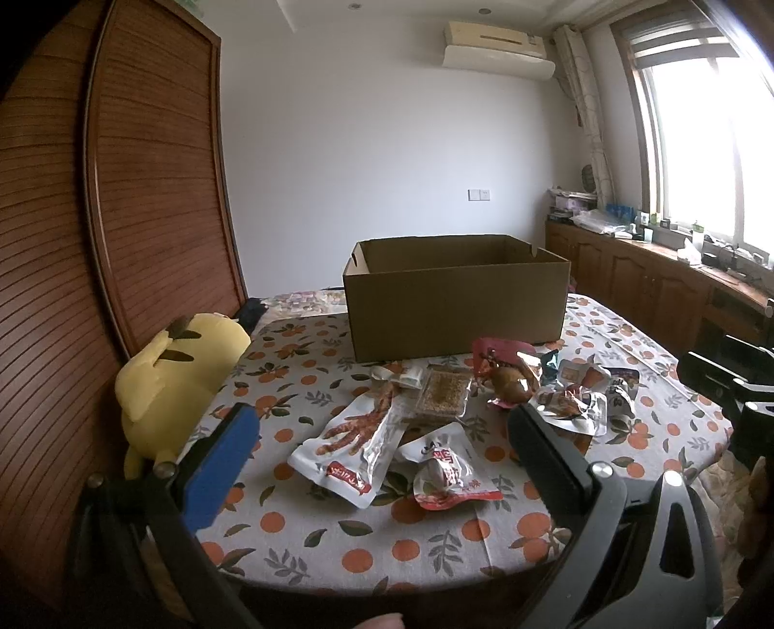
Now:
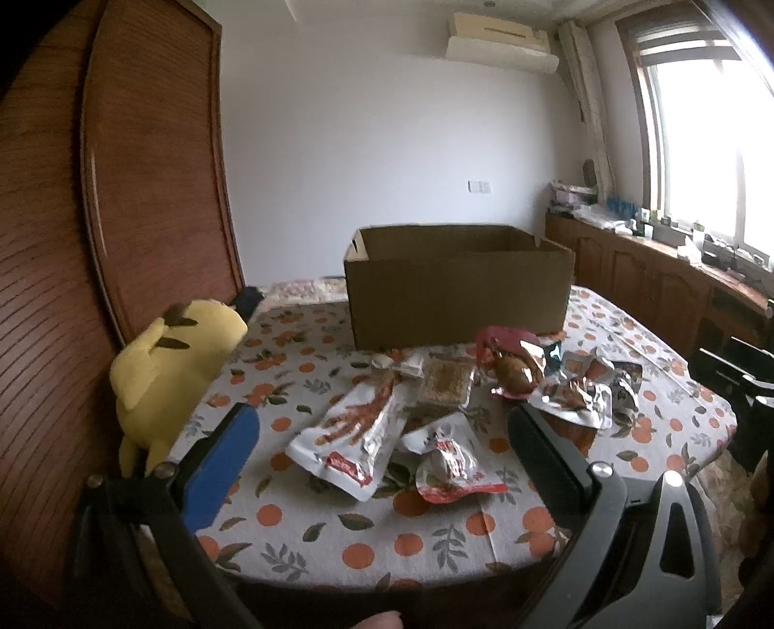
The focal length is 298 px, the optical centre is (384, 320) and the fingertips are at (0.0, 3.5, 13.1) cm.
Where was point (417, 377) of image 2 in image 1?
[415, 389]
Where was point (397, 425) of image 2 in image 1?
[396, 435]
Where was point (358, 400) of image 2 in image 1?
[358, 411]
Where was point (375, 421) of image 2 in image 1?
[374, 431]
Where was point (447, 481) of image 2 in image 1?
[443, 489]
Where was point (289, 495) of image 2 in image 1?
[291, 503]
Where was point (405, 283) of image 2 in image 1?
[401, 297]
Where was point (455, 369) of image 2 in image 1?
[453, 380]
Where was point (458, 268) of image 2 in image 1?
[456, 280]
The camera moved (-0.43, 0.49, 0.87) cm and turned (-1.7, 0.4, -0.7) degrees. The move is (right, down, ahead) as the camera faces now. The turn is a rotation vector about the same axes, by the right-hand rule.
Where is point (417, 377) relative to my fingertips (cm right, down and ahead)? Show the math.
Match in image 1: (415, 389)
Lens distortion: small
Without the rotation = (415, 389) rotated by (1.7, -0.4, 0.7) degrees = (412, 380)
Disparity in x = 412 - 417 = -5 px, too small to triangulate
Depth by eye ~ 30.4 cm
Right of the camera = (x - centre x) * depth / focal length = (417 - 384) * 30.4 / 298 = 3.4 cm
Down from the camera = (y - centre y) * depth / focal length = (377 - 320) * 30.4 / 298 = 5.8 cm
From the fingertips = (right, down, depth) - fingertips = (3.4, 5.8, 30.4) - (0.0, 3.5, 13.1) = (3.4, 2.3, 17.3) cm
Between the fingers? no
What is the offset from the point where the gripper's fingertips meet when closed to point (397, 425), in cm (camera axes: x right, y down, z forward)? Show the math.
Match in image 1: (396, 435)
Lens distortion: small
Without the rotation = (396, 435) rotated by (1.7, -0.4, 0.7) degrees = (392, 425)
Disparity in x = 392 - 397 = -5 px, too small to triangulate
Depth by eye ~ 25.8 cm
Right of the camera ~ 1.2 cm
Down from the camera ~ 9.4 cm
From the fingertips = (right, down, depth) - fingertips = (1.2, 9.4, 25.8) - (0.0, 3.5, 13.1) = (1.2, 5.9, 12.7) cm
Between the fingers? no
